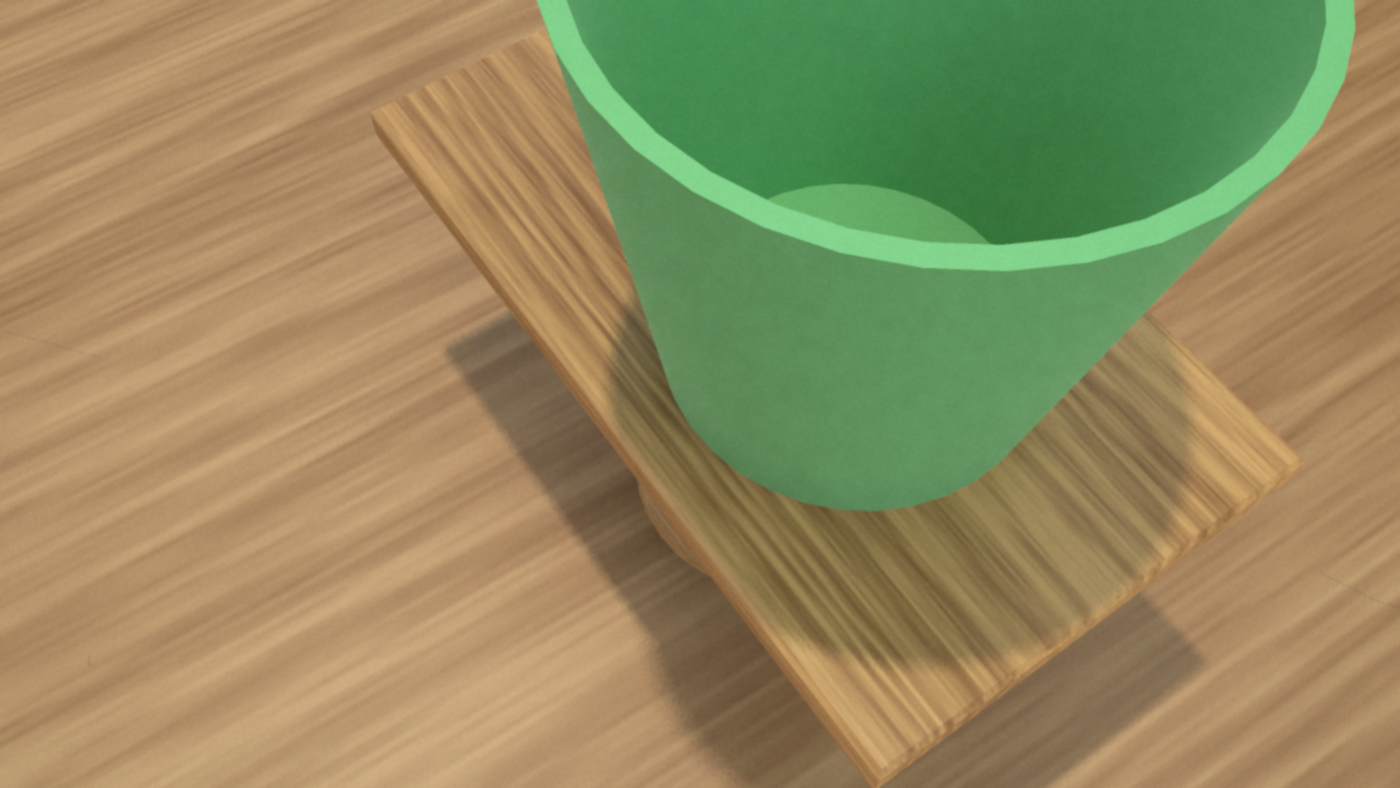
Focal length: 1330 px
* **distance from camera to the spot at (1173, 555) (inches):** 8
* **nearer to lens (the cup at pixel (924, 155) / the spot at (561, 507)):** cup at pixel (924, 155)
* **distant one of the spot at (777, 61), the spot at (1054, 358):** spot at (777, 61)
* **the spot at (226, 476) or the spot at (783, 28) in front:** spot at (783, 28)
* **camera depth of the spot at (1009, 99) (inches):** 8
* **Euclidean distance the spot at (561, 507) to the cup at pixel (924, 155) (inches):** 4
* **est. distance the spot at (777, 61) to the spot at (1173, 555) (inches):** 4
